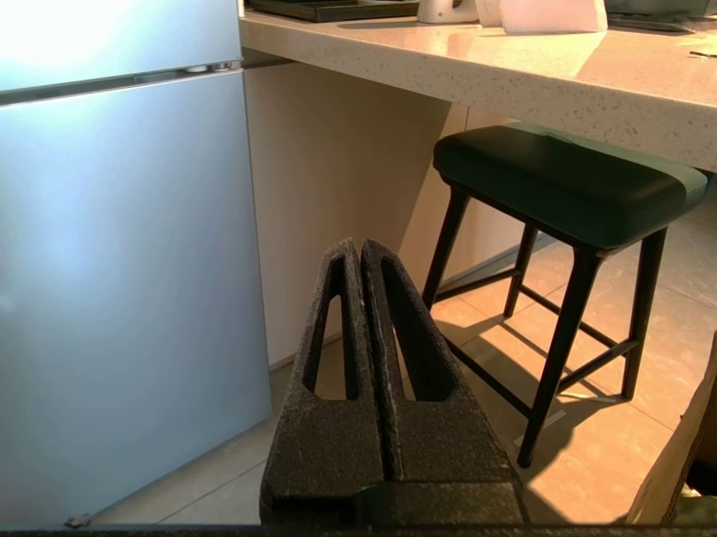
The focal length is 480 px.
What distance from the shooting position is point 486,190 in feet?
3.108

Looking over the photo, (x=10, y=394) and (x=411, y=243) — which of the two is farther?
(x=411, y=243)

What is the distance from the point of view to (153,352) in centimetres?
82.6

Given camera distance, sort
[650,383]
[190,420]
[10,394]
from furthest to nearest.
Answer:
[650,383]
[190,420]
[10,394]

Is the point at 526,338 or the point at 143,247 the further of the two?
the point at 526,338

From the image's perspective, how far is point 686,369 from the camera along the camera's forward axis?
142.2 centimetres

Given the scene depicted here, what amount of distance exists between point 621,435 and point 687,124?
1.059 metres

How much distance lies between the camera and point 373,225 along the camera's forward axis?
1.181 metres

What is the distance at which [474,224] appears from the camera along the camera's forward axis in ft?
4.837

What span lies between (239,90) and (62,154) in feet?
0.876

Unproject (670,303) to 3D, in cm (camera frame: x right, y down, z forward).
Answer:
(101.8, 11.7, 167.5)

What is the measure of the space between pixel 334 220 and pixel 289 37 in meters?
0.478

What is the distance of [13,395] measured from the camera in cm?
69.4

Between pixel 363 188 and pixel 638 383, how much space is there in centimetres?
92.4

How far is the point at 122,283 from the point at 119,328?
0.083 meters

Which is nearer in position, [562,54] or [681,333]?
[562,54]

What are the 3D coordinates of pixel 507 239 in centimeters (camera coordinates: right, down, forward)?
(48.7, -9.5, 165.1)

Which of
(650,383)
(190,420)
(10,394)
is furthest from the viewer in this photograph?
(650,383)

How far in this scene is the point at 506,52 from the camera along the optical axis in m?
0.514

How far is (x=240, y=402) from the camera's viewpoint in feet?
3.400

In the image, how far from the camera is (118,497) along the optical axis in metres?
0.930

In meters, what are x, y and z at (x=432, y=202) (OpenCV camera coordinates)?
(0.188, -0.173, 1.294)

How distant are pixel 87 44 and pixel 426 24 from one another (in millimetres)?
450
